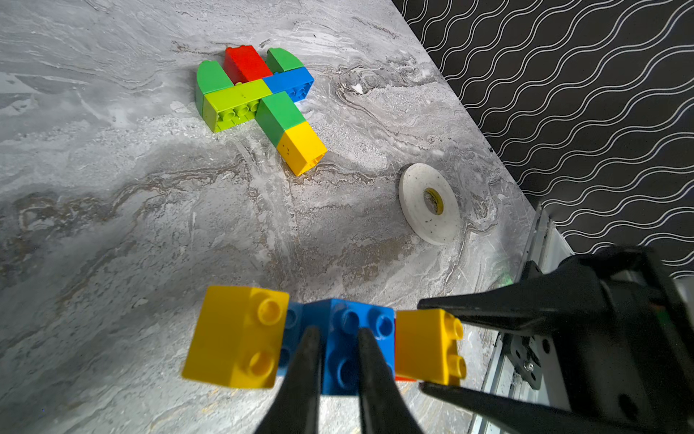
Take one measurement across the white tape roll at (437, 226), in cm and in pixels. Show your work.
Real span ≈ 11.8 cm
Opposite edges: (413, 164), (444, 243)
Apparent span = √((444 - 413)² + (243 - 164)²) = 85 px
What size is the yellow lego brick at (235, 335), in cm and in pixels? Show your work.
Real span ≈ 3.5 cm
Opposite edges: (195, 329), (281, 343)
Apparent span = √((281 - 195)² + (343 - 329)²) = 87 px
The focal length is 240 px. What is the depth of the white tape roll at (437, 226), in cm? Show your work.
Distance = focal length · real span / apparent span = 240 · 11.8 / 85 = 33.3 cm
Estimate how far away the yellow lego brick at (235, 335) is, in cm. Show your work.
Distance = focal length · real span / apparent span = 240 · 3.5 / 87 = 9.7 cm
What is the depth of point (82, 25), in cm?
21.3
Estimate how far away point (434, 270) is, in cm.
33.0
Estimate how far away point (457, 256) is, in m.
0.36
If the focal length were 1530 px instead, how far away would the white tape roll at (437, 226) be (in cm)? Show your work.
Distance = focal length · real span / apparent span = 1530 · 11.8 / 85 = 212.4 cm
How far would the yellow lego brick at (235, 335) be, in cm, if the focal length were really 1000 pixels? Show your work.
Distance = focal length · real span / apparent span = 1000 · 3.5 / 87 = 40.2 cm
